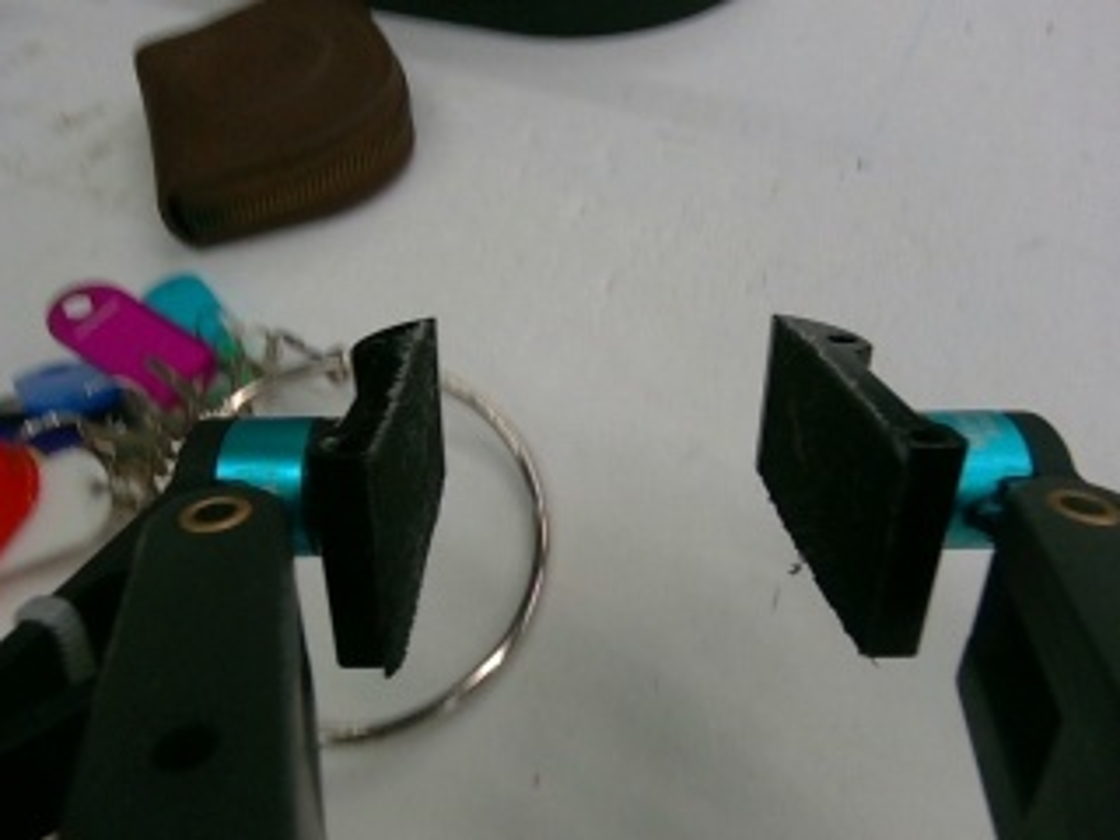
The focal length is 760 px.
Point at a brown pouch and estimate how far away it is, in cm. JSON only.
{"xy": [271, 89], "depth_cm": 24.3}
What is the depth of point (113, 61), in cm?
32.4
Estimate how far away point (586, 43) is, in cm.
28.7
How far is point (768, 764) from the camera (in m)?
0.14
